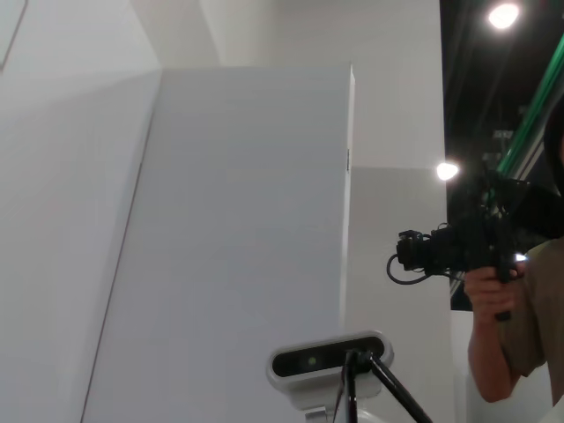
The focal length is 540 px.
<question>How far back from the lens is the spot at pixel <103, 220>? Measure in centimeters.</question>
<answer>79.6 cm</answer>
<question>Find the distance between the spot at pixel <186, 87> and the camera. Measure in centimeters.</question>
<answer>98.6 cm</answer>
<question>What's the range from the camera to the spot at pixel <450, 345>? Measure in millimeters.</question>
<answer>1608 mm</answer>
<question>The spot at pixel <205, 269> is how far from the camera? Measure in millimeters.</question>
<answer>808 mm</answer>
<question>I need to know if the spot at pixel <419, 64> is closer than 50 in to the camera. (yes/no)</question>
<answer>no</answer>
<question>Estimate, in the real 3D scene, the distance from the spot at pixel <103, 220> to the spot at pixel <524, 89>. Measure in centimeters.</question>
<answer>362.5 cm</answer>
